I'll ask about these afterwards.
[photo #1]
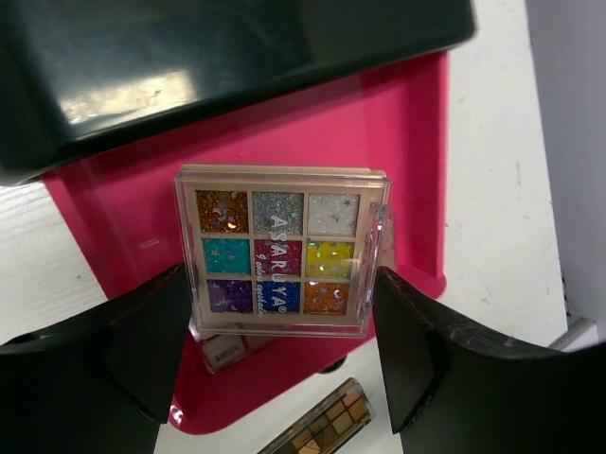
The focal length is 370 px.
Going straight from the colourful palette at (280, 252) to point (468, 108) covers 13.9 inches.
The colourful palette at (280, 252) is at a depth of 5.3 inches.
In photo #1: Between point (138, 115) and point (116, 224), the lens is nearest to point (138, 115).
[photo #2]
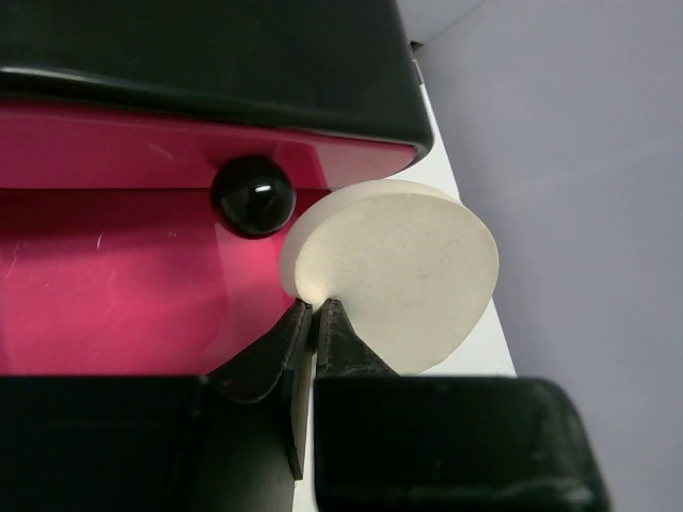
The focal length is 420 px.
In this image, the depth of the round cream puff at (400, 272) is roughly 5.8 inches.
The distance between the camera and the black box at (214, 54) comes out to 4.5 inches.
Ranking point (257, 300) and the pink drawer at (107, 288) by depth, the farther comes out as point (257, 300).
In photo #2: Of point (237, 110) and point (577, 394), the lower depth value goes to point (237, 110).
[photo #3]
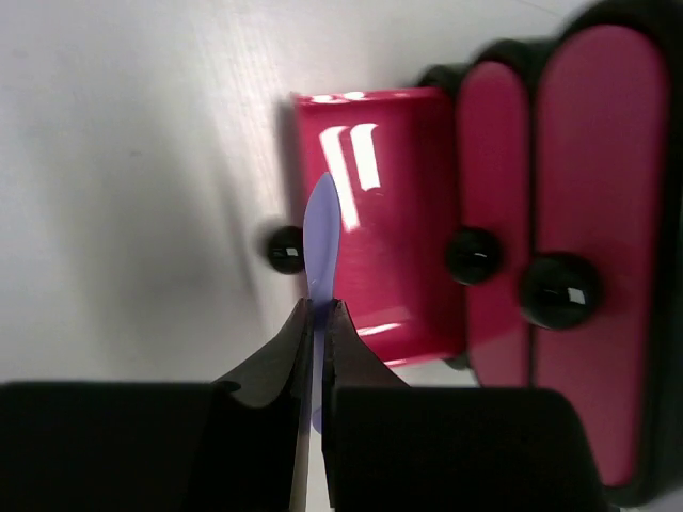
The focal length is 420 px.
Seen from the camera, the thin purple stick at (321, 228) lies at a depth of 5.3 inches.
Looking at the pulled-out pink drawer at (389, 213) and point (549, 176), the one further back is the pulled-out pink drawer at (389, 213).
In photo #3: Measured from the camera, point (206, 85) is 9.5 inches away.
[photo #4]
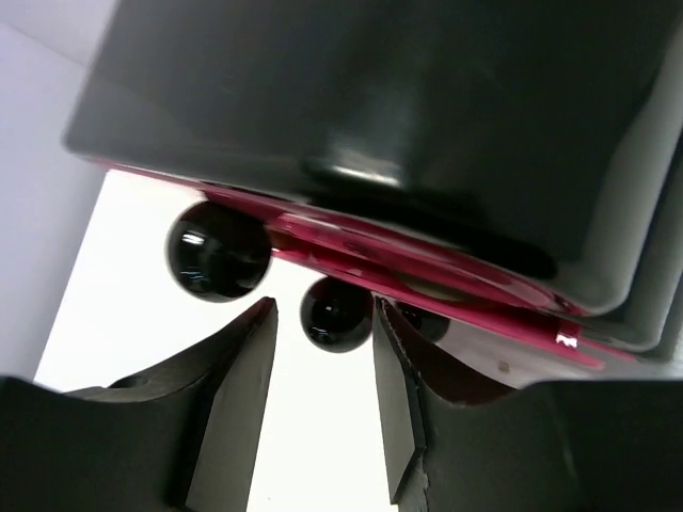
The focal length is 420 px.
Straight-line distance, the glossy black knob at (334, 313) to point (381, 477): 5.4 inches.
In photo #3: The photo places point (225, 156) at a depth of 10.0 inches.
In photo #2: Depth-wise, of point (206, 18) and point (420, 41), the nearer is point (206, 18).
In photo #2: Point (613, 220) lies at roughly 18.9 inches from the camera.
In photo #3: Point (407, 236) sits 11.2 inches from the camera.
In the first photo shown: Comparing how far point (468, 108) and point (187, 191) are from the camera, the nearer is point (187, 191).
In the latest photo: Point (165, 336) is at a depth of 17.0 inches.
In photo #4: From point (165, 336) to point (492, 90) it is 17.4 inches.
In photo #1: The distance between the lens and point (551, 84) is 18.2 inches.
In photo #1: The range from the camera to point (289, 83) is 4.7 inches.
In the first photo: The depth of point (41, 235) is 9.8 inches.
